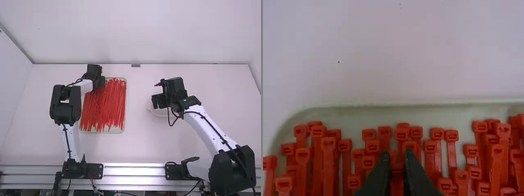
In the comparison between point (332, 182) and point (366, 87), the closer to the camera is point (332, 182).
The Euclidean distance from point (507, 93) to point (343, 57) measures 0.137 m.
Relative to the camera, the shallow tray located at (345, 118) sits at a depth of 0.121 m.
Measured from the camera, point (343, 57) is 0.137 m away.
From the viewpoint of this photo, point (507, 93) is 0.124 m away.
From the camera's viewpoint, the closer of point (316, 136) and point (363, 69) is point (316, 136).
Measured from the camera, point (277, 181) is 0.095 m away.
